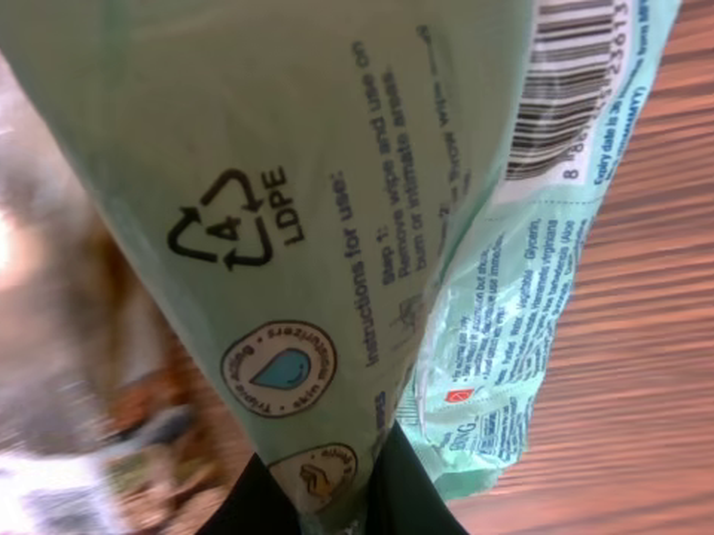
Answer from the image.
Please tell me the depth of the spot at column 664, row 504 as seen from the camera. Report lengths in meters.

0.149 m

What distance separates the spot at column 674, row 263 from the camera in meters?

0.111 m

The spot at column 34, row 217 and the spot at column 664, row 504: distance in meters?

0.183 m

Between the spot at column 667, row 462 and the spot at column 34, row 217, what's closest to the camera?

The spot at column 34, row 217

Distance of the spot at column 384, row 471 from the lens in meters?

0.070 m

